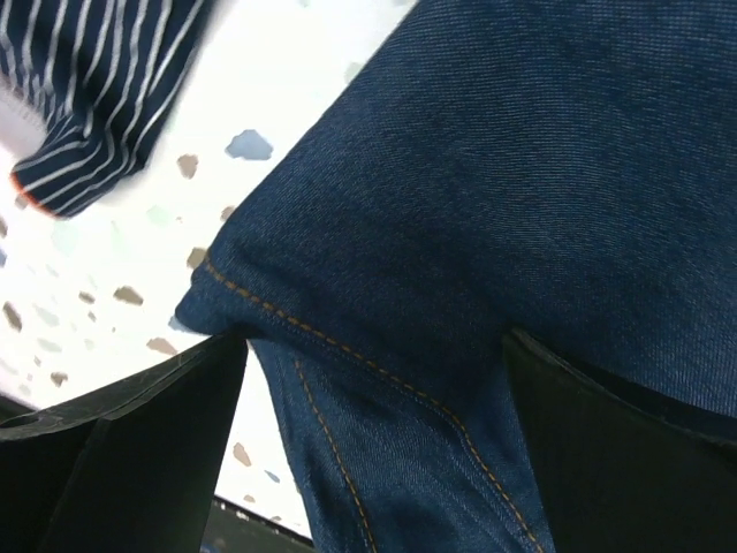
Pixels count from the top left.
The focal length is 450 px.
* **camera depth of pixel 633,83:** 9.9 cm
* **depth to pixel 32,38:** 14.1 cm
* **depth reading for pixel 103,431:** 7.3 cm
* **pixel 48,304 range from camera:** 25.0 cm
